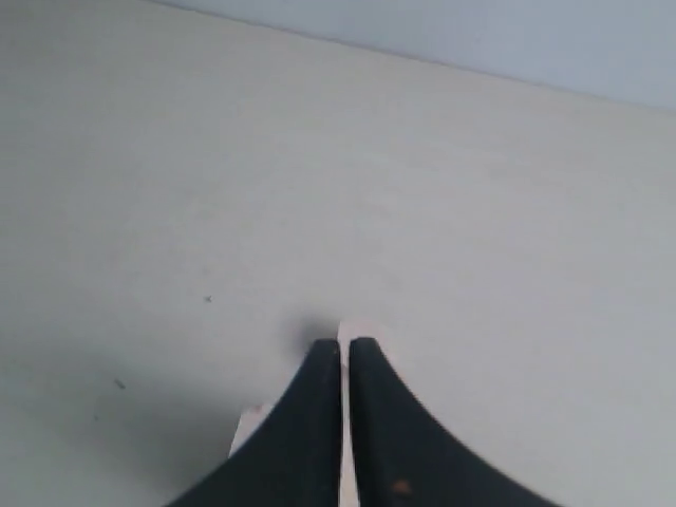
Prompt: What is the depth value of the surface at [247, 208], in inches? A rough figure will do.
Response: Looks like 22 inches.

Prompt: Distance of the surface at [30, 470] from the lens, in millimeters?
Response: 449 millimeters, roughly.

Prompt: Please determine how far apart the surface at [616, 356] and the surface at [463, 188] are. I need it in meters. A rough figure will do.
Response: That's roughly 0.22 meters.

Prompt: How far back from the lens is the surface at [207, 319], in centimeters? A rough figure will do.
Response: About 51 centimeters from the camera.

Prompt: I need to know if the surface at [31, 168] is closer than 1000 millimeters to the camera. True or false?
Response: True.

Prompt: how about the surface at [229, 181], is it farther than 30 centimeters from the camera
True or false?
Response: True.

